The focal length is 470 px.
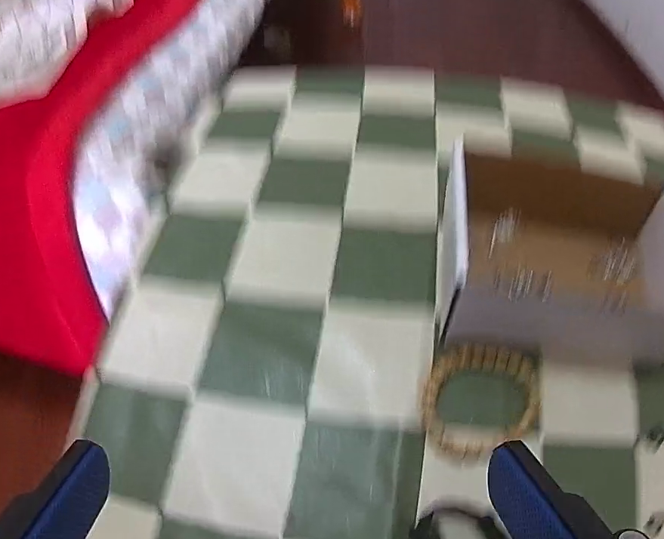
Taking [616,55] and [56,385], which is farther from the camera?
[616,55]

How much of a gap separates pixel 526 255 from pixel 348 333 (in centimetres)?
15.2

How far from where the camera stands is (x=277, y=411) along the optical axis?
0.899ft

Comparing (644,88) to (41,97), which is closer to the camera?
(41,97)

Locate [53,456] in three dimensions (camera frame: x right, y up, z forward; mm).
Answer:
(-499, -331, 674)

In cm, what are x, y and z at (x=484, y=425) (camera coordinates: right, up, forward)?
(9.5, -9.4, 26.3)

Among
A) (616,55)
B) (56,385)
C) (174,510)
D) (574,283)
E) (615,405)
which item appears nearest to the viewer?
(174,510)

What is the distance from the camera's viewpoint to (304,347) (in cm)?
29.9

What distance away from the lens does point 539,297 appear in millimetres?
240

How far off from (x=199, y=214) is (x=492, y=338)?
0.249m

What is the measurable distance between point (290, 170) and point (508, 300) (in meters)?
0.228

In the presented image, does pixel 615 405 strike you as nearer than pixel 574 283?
Yes

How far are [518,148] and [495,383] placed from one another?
243mm

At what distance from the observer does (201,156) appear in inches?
16.52

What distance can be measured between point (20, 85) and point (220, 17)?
0.331 m

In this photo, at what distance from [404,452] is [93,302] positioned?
1.177 feet

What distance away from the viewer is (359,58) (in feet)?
4.453

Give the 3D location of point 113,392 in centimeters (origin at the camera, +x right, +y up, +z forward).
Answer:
(-14.8, -8.2, 28.3)

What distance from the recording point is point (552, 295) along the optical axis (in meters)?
0.236

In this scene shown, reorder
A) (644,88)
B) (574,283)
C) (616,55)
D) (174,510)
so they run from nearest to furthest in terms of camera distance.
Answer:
(174,510)
(574,283)
(644,88)
(616,55)

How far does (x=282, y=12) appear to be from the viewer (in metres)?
1.619

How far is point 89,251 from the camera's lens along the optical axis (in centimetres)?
40.8

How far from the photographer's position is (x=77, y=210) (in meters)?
0.391
